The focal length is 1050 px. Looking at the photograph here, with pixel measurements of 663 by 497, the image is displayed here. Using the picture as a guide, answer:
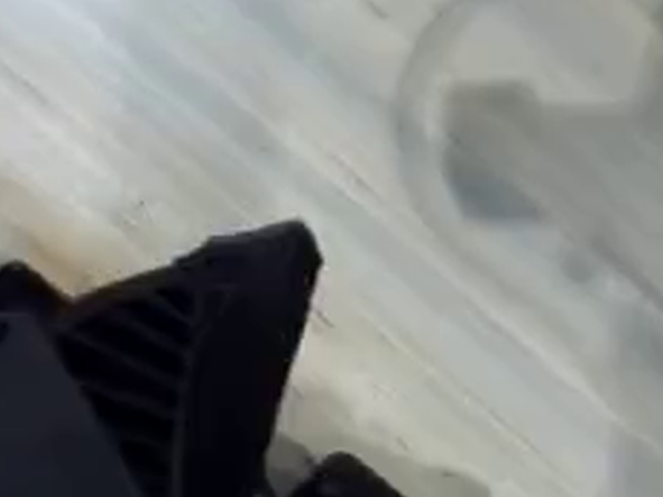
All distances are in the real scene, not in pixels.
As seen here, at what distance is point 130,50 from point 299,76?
73mm

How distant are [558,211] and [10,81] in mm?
245

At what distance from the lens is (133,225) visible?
19.66 inches

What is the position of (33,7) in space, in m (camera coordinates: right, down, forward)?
(-0.124, -0.104, 0.476)

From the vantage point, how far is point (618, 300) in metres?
0.46

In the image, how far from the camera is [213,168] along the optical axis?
482 mm

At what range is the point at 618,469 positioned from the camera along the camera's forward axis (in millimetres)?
486

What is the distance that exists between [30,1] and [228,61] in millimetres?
87

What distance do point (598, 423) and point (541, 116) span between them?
0.486 feet

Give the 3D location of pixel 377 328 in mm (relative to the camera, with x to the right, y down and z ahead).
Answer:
(22, 37, 489)

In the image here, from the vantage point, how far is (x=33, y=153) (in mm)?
499

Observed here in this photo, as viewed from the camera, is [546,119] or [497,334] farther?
[497,334]

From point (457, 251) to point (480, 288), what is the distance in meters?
0.02

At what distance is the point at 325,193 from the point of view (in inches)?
18.65

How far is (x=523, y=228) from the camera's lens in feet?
1.50

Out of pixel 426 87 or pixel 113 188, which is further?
pixel 113 188

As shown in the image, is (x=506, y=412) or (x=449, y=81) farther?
(x=506, y=412)

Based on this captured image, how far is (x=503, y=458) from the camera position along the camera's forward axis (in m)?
0.50

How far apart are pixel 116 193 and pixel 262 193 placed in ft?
0.22

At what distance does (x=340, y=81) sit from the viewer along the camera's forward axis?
0.46 metres

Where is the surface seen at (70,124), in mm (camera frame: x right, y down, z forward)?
(-111, -55, 490)
